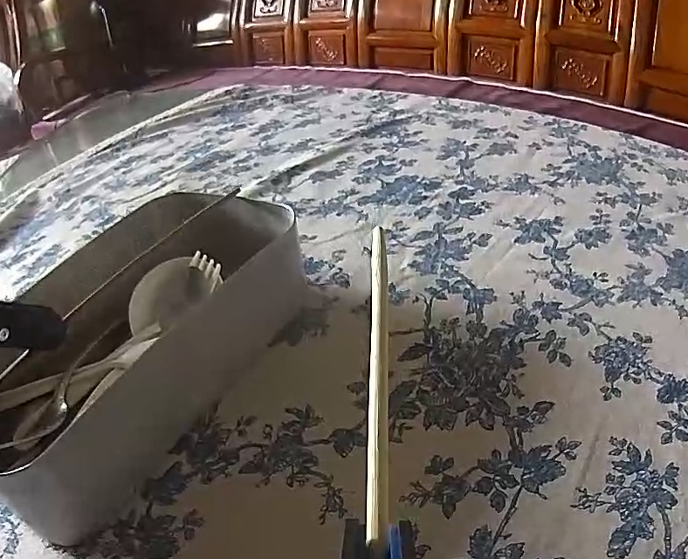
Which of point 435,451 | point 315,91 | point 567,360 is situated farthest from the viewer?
point 315,91

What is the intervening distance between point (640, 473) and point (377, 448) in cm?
13.4

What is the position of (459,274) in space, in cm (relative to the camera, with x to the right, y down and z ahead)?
(7.0, -0.4, 32.4)

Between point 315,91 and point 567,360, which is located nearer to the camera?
point 567,360

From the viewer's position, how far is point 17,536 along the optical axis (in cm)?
19.5

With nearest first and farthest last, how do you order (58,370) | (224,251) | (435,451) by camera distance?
(435,451)
(58,370)
(224,251)

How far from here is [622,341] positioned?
0.260 m

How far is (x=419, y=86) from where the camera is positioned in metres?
1.158

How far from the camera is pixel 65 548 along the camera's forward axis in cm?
18.9

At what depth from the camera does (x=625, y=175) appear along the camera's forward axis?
44.6 centimetres

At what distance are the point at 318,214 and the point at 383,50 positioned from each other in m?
1.116

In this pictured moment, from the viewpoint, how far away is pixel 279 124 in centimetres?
61.7

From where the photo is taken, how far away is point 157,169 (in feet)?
1.808

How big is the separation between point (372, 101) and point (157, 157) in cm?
27.0

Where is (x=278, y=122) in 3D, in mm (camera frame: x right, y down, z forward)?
(-79, -190, 624)

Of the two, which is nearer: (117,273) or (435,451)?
(435,451)

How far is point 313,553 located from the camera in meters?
0.181

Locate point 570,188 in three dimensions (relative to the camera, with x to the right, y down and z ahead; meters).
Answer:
(0.186, -0.084, 0.422)

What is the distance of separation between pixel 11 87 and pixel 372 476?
79.69 inches

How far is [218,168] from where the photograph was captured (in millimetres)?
520

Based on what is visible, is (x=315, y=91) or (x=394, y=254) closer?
(x=394, y=254)

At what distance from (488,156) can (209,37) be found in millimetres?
1533

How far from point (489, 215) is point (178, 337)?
9.86 inches
